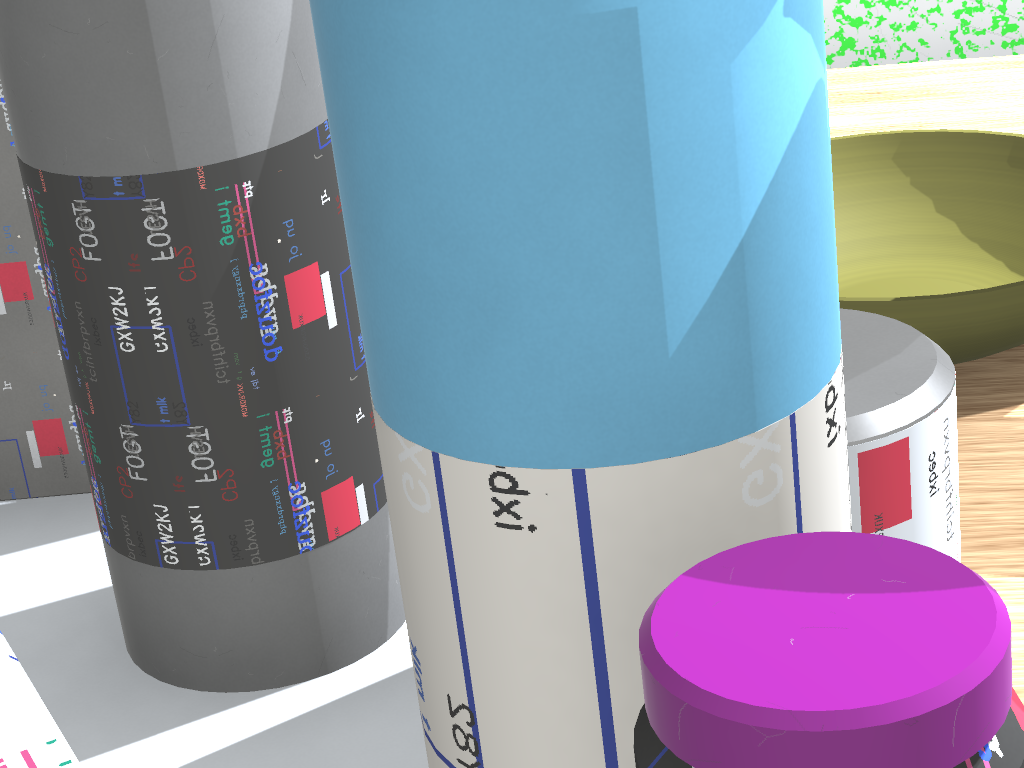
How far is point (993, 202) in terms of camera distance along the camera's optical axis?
0.817m

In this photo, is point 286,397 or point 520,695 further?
point 286,397

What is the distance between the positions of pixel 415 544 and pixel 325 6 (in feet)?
0.327

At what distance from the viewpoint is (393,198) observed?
1.136ft

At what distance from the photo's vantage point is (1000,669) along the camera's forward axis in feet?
0.985

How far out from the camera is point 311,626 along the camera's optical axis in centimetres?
58.9

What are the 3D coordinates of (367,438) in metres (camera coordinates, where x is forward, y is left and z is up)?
(0.589, 0.041, -0.015)

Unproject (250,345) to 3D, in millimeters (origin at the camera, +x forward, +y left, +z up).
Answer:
(552, 69, 10)

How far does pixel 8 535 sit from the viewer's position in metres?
0.700

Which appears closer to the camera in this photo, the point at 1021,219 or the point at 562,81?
the point at 562,81

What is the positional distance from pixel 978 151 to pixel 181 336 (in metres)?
0.394

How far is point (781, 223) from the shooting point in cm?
34.8

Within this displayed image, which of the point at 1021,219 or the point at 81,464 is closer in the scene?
the point at 81,464

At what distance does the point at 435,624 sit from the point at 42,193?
217 mm

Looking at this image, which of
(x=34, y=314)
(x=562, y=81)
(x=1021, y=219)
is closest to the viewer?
(x=562, y=81)

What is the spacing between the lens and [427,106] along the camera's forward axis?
333 millimetres

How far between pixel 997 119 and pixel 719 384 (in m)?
0.670

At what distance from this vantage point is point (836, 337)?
1.231ft

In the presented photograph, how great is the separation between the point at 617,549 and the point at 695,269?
0.169 feet

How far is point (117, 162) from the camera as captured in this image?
529 mm

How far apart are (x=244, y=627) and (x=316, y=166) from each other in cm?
13.2

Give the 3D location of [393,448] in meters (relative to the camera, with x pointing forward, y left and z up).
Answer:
(0.377, 0.021, -0.012)

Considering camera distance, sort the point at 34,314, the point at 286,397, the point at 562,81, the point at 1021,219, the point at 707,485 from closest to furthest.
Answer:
the point at 562,81 < the point at 707,485 < the point at 286,397 < the point at 34,314 < the point at 1021,219
